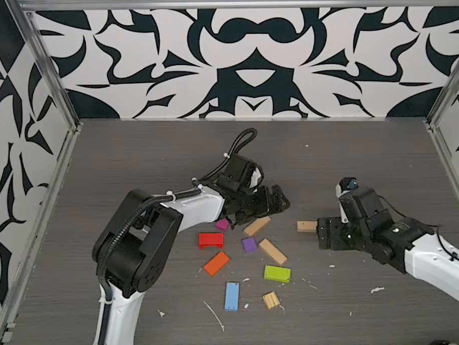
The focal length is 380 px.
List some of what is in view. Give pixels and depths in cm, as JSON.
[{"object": "small natural wood block", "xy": [271, 299], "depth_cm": 86.0}, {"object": "lime green block", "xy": [273, 273], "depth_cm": 90.0}, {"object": "orange rectangular block", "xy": [220, 259], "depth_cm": 92.2}]
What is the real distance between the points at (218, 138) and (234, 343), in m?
0.635
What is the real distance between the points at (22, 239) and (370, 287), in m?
0.897
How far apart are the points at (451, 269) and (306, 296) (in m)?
0.415
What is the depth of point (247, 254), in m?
0.943
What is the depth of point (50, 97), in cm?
116.1
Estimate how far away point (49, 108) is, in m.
1.161
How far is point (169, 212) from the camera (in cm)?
57.4
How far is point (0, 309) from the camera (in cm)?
90.8
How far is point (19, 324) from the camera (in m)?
0.854
